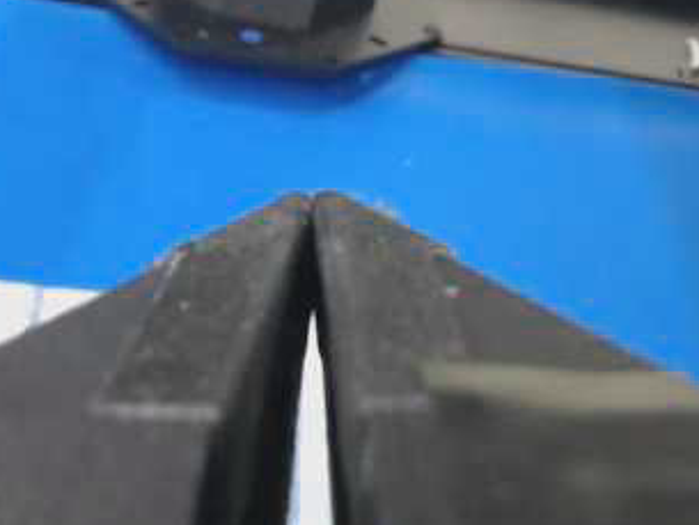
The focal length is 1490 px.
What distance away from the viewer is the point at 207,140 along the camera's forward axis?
2.414ft

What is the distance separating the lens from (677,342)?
0.664 metres

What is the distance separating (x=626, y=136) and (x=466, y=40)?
14.2 cm

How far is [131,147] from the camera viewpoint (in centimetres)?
71.7

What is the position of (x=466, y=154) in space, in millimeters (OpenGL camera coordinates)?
(61, 56, -771)

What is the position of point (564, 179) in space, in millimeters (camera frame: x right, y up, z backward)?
(111, 43, -769)

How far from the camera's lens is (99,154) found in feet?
2.315

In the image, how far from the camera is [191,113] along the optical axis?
0.755 metres

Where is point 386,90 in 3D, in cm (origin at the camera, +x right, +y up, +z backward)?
(2.0, 9.5, -81.7)

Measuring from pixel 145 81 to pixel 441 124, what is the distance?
0.158 meters

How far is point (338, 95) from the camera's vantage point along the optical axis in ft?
2.629

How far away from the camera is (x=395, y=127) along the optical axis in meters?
0.783

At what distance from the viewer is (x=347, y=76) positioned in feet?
2.678

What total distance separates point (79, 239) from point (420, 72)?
0.269m

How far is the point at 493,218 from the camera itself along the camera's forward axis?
2.372ft

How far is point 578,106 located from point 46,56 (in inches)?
11.70

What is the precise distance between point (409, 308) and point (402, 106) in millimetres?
703

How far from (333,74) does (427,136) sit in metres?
0.059
